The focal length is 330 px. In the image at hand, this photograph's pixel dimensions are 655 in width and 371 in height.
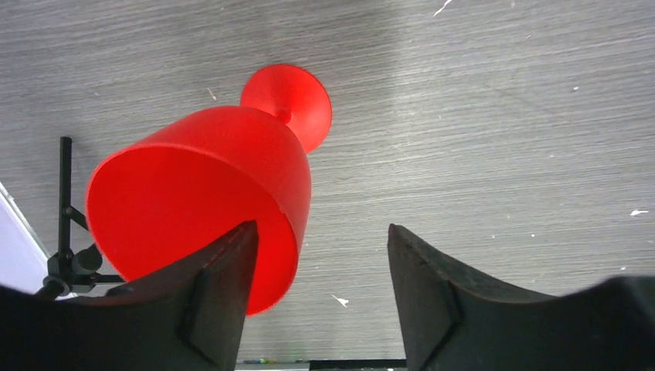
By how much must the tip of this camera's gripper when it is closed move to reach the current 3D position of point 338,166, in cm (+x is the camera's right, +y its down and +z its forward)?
(1.3, -3.5, 13.8)

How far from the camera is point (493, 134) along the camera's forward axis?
10.29 inches

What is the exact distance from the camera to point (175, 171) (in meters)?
0.165

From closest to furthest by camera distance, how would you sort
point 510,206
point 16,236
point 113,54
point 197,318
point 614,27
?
point 197,318 → point 614,27 → point 113,54 → point 510,206 → point 16,236

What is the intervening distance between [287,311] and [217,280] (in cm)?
30.6

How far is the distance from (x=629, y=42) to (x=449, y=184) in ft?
0.497

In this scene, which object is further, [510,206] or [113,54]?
[510,206]

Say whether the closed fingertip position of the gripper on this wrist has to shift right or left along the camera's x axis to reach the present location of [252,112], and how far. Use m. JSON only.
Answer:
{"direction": "left", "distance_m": 0.030}

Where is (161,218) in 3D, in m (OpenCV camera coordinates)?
(-0.080, 0.016, 0.160)

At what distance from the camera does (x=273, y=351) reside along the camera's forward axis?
0.414 m

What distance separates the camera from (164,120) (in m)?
0.281

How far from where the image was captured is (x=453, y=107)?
25.5cm

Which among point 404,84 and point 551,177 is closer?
point 404,84

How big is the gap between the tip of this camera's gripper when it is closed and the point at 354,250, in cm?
18.7

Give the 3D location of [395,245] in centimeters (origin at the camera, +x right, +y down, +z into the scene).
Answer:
(2.7, 2.3, 13.2)

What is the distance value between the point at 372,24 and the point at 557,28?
0.125m

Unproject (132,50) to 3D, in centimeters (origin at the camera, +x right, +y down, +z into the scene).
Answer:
(-15.2, -10.5, 25.7)

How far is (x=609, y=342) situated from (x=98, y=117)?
0.347m

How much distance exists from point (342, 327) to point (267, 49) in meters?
0.302

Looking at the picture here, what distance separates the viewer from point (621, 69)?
232 mm

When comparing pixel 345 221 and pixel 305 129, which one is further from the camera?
pixel 345 221

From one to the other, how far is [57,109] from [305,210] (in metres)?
0.278

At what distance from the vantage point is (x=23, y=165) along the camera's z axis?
0.317 metres

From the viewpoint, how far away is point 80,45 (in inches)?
10.17

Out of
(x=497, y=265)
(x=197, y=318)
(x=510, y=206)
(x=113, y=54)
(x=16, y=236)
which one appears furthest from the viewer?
(x=16, y=236)

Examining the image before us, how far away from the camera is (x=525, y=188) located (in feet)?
0.920

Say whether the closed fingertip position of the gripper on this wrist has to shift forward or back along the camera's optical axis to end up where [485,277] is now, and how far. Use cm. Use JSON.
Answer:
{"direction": "back", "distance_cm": 6.5}
